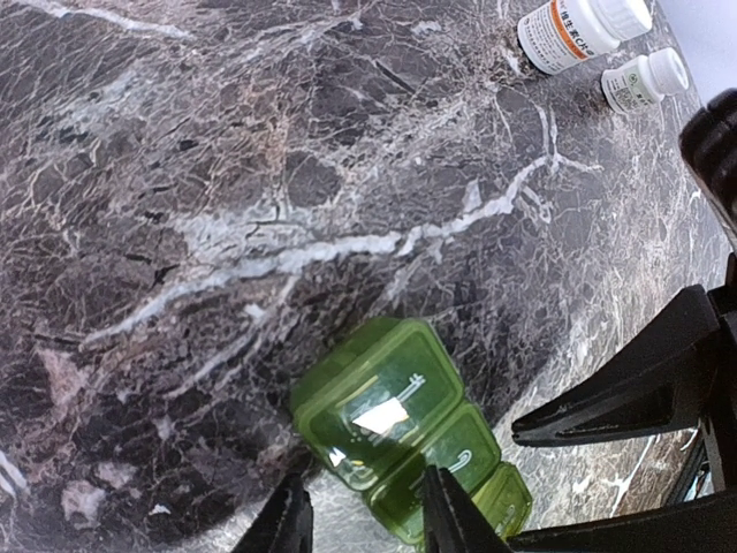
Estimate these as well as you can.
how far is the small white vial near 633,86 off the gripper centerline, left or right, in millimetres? 150 mm to the right
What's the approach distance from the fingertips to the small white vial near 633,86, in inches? 5.2 in
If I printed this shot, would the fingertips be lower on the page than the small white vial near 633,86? yes
